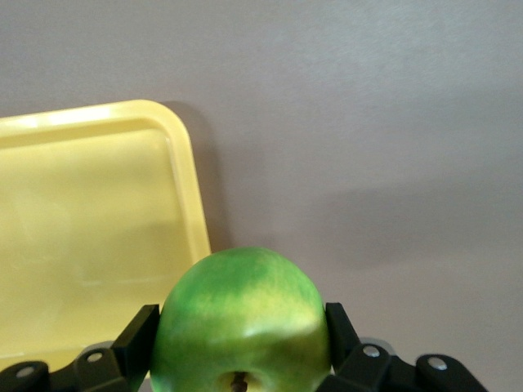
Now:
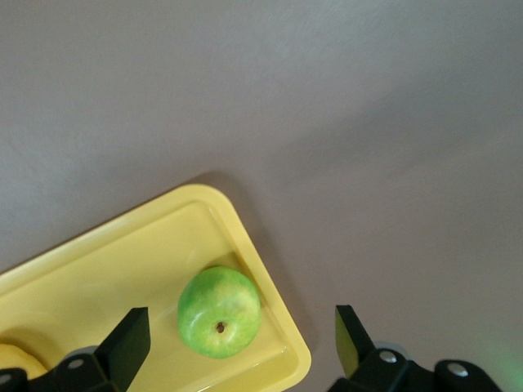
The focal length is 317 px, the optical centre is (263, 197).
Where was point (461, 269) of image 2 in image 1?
[424, 310]
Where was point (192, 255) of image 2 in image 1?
[133, 187]
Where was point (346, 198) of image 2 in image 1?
[321, 183]
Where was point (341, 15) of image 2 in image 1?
out of view
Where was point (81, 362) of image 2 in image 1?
on the gripper
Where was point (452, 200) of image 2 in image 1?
[437, 228]
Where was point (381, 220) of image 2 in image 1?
[352, 222]
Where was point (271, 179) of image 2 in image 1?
[245, 132]
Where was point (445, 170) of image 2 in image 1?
[440, 191]
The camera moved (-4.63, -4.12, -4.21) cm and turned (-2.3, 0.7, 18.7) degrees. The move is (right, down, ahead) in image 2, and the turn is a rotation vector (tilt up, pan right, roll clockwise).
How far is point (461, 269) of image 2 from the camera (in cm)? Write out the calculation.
Same point in image 1: (424, 310)
Lens distortion: small
With the camera's turn undone = (424, 310) rotated by (2.3, -0.7, -18.7) degrees = (443, 240)
Shift in y = 240 - 269 = -29 px
Pixels from centre = 240 - 197 = 43 px
Depth = (focal length * move down - pixels from centre * move ahead) / shift = (317 * (-4.12) - 43 * (-4.21)) / (-29) = (-1306.04 - (-181.03)) / (-29) = -1125.01 / (-29) = 38.8 cm
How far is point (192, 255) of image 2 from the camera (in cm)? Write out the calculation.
Same point in image 1: (133, 187)
Lens distortion: small
With the camera's turn undone = (133, 187) rotated by (2.3, -0.7, -18.7) degrees = (130, 217)
Shift in x = 130 - 192 = -62 px
Pixels from centre = 130 - 263 = -133 px
Depth = (focal length * move right - pixels from centre * move ahead) / shift = (317 * (-4.63) - (-133) * (-4.21)) / (-62) = (-1467.71 - 559.93) / (-62) = -2027.64 / (-62) = 32.7 cm
